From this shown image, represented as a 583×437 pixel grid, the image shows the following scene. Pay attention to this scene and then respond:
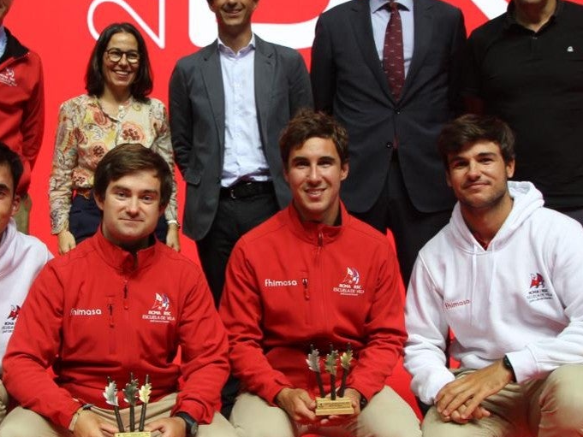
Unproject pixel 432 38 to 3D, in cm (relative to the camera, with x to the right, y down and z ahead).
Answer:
(54, -70, 303)

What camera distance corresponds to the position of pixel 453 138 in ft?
8.30

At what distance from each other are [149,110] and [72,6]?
174 centimetres

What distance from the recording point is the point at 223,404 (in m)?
3.09

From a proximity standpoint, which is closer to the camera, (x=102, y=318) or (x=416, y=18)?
(x=102, y=318)

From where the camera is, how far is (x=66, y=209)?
9.55 feet

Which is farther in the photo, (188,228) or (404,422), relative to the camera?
(188,228)

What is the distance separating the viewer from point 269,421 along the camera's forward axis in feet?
7.56

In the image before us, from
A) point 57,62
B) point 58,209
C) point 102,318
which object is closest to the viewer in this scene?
point 102,318

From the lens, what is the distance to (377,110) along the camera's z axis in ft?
9.75

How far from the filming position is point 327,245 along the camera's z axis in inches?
101

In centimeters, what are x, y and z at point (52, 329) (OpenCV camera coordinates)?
(-71, 33, 224)

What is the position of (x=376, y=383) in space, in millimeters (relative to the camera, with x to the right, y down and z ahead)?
(257, 506, 2400)

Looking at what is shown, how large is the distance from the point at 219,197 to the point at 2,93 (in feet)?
3.03

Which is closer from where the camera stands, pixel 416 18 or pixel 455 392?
pixel 455 392

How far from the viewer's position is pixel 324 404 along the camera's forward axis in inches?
86.5

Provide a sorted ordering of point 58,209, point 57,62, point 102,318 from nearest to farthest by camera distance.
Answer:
point 102,318 → point 58,209 → point 57,62

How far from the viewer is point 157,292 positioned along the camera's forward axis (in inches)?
92.0

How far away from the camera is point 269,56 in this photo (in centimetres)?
307

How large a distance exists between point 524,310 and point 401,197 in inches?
26.7

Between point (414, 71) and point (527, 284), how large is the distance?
0.96 metres

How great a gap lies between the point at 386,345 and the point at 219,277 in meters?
0.87

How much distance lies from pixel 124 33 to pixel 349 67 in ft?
2.88
